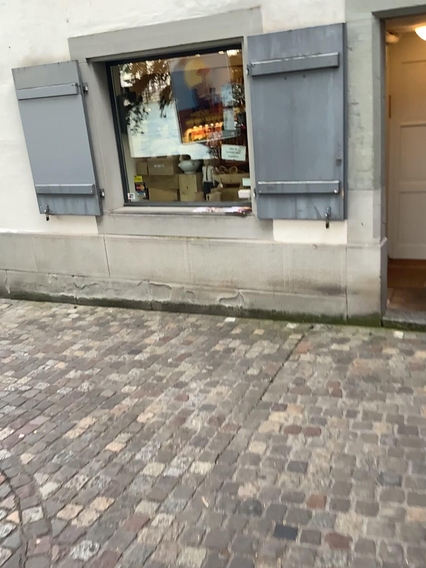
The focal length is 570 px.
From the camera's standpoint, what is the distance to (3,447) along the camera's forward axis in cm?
295

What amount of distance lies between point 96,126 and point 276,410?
2808 millimetres

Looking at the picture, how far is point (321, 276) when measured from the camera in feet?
13.6

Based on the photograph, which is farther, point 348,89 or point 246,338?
point 246,338

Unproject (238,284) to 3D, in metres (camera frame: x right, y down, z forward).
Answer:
(0.20, 0.00, 4.46)

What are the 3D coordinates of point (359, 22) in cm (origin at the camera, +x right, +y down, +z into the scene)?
(89, -159, 348)

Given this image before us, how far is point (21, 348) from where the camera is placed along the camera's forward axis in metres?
4.28

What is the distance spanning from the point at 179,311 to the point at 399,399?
214cm

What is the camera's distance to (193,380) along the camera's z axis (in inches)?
137

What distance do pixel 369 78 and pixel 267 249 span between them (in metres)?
1.36

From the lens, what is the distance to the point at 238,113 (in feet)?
14.1

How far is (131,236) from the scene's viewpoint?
480 cm

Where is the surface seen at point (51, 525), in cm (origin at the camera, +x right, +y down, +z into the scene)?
(-66, 99, 231)

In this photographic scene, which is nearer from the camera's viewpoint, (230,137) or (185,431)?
(185,431)

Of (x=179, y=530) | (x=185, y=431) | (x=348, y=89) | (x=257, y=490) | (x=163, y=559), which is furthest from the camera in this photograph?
(x=348, y=89)

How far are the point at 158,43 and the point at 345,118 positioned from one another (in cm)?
148

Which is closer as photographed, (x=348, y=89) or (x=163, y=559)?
(x=163, y=559)

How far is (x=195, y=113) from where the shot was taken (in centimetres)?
456

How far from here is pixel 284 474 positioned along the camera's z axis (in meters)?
2.47

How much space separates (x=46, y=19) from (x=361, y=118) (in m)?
2.60

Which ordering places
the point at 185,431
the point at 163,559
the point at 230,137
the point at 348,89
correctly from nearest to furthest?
the point at 163,559
the point at 185,431
the point at 348,89
the point at 230,137

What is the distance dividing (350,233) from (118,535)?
101 inches

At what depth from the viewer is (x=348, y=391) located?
3.13 metres
